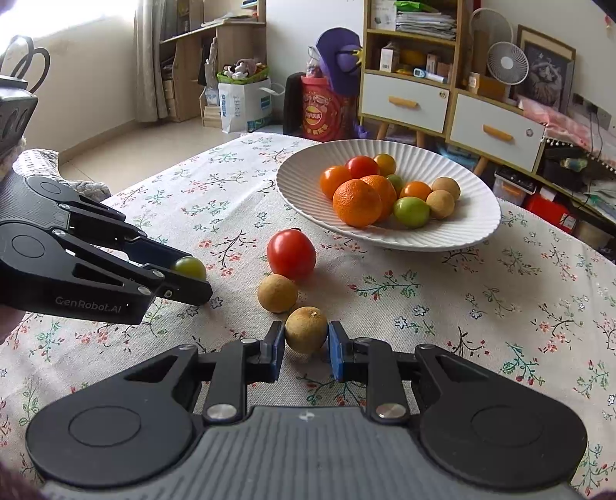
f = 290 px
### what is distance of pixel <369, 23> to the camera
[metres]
0.814 metres

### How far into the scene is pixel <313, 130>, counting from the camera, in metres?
1.288 metres

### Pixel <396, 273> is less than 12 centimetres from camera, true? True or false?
false

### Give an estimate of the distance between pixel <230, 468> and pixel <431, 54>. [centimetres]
132.7 centimetres

